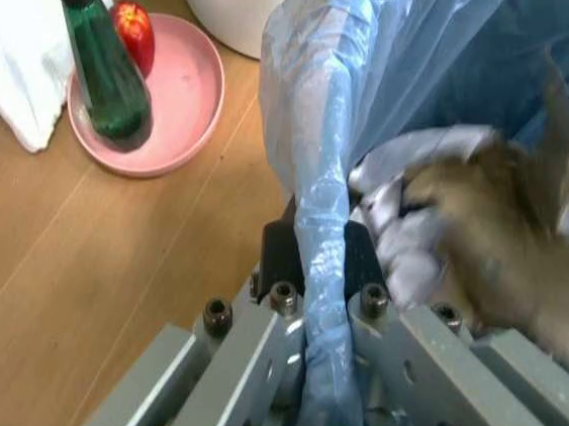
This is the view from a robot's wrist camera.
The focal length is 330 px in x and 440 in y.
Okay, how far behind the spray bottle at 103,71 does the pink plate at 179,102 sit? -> Approx. 108 millimeters.
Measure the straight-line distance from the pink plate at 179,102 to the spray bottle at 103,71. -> Approx. 120 millimeters.
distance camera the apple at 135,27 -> Approx. 422 millimeters.
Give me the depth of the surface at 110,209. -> Approx. 416 millimeters.
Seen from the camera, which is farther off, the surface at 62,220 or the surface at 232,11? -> The surface at 232,11.
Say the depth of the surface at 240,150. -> Approx. 469 millimeters.
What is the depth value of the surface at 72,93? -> Approx. 429 millimeters.
